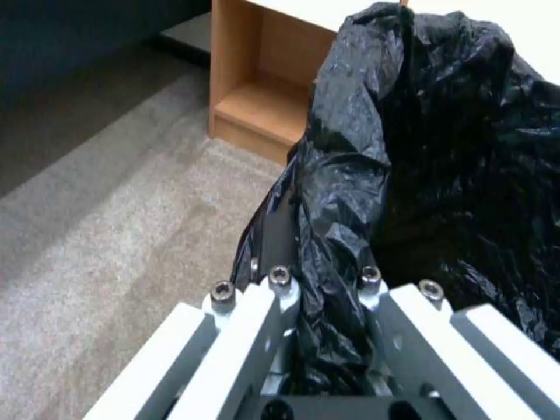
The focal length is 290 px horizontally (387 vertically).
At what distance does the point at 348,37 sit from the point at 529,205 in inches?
6.20

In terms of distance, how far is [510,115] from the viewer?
177mm

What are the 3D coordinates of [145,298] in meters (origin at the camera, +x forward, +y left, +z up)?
(0.455, 0.214, -0.108)

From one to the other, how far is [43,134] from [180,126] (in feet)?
1.016

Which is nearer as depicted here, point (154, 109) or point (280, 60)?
point (154, 109)

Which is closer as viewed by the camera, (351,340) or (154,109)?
(351,340)

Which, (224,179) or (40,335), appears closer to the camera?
(40,335)

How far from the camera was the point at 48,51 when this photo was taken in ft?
1.375

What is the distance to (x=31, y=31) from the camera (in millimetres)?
390

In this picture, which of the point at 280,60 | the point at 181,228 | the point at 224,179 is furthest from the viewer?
the point at 280,60

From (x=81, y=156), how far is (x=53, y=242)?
0.680ft

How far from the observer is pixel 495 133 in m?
0.179

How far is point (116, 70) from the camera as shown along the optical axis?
928mm

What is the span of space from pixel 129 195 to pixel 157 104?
335 mm

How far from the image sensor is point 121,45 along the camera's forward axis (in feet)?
1.802

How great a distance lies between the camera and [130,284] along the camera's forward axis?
0.466 metres

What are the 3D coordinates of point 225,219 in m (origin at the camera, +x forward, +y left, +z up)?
(0.598, 0.113, -0.016)

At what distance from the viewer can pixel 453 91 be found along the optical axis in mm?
167

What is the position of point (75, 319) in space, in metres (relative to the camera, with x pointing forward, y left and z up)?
(0.416, 0.300, -0.122)

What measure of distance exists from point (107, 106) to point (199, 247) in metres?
0.488

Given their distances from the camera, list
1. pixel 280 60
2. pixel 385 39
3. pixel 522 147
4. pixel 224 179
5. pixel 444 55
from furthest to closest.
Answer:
pixel 280 60 → pixel 224 179 → pixel 522 147 → pixel 444 55 → pixel 385 39

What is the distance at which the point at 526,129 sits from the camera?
0.178 meters

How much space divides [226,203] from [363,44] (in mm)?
528
